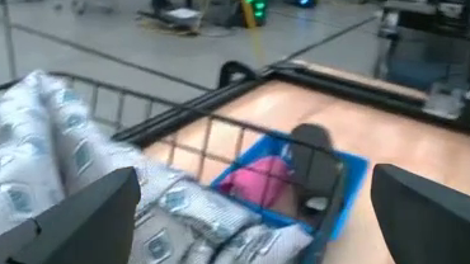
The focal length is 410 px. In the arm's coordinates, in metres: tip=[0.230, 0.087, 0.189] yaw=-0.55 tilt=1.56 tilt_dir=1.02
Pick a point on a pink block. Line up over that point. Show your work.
Pink block: pixel (259, 179)
Spot straight below the gripper: below the picture
Gap right in the picture ≈ 0.042 m
Gap up in the picture ≈ 0.226 m
Picture right, in the arm's axes = (cos(yaw), sin(yaw)) = (cos(-0.55), sin(-0.55)) = (0.853, -0.523)
Picture up, in the arm's axes = (-sin(yaw), cos(yaw)) = (0.523, 0.853)
Move = gap right × picture right + gap up × picture up = 0.042 × (0.853, -0.523) + 0.226 × (0.523, 0.853) = (0.154, 0.171) m
Target = tip + move = (0.230, 0.087) + (0.154, 0.171) = (0.384, 0.258) m
Length of the move = √(0.154² + 0.171²) = 0.230 m
Already lined up (within 0.02 m)? 0.230 ≥ 0.02, so no
